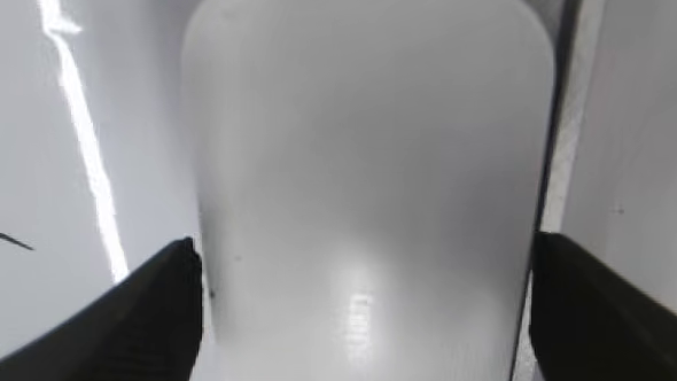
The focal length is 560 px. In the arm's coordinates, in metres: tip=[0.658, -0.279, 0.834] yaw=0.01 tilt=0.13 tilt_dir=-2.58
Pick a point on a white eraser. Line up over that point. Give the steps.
White eraser: pixel (367, 201)
Where the gripper would land: (364, 275)
Error right in the image: about 0.001 m
Error up in the image: about 0.024 m
Image right, in the arm's axes = (cos(yaw), sin(yaw)) = (cos(0.01), sin(0.01)) = (1.000, 0.010)
Image up, in the arm's axes = (-sin(yaw), cos(yaw)) = (-0.010, 1.000)
Move = error right * image right + error up * image up = 0.001 * (1.000, 0.010) + 0.024 * (-0.010, 1.000) = (0.001, 0.024) m
New position = tip + move = (0.658, -0.279) + (0.001, 0.024) = (0.659, -0.255) m
Distance to move = sqrt(0.001^2 + 0.024^2) = 0.024 m
Lined up already (within 0.02 m)? 0.024 >= 0.02, so no
